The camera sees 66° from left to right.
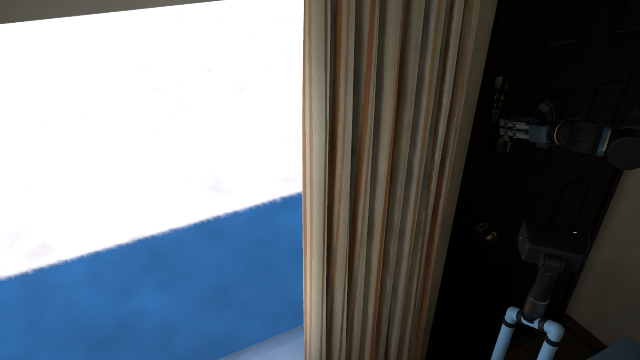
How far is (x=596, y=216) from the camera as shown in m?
2.195

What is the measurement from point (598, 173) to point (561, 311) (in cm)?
87.5

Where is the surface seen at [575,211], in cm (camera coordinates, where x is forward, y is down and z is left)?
(209.0, 13.5, -109.3)

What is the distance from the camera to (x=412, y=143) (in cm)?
127.2

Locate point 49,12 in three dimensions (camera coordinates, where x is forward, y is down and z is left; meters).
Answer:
(0.804, -0.276, 0.445)

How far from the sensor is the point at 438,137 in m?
1.277

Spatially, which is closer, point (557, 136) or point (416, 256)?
point (557, 136)

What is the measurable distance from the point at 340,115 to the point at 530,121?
2.325ft

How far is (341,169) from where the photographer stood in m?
1.170

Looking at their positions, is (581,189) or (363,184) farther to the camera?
(581,189)

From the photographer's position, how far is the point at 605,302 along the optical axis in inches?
91.35

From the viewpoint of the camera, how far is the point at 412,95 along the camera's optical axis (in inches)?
45.77

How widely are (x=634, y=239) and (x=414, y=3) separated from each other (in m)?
1.695

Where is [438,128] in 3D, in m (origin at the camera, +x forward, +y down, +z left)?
(1.264, -0.133, -0.307)

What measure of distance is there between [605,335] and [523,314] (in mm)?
1486

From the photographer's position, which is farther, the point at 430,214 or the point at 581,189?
the point at 581,189

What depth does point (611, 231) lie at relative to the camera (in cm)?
219.9

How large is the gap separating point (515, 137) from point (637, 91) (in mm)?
735

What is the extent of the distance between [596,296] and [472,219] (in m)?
1.096

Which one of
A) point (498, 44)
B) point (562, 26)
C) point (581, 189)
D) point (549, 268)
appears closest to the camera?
point (549, 268)

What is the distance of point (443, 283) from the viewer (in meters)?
1.823

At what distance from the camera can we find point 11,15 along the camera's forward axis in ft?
2.562

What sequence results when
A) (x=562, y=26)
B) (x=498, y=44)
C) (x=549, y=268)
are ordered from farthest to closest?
(x=562, y=26) > (x=498, y=44) > (x=549, y=268)
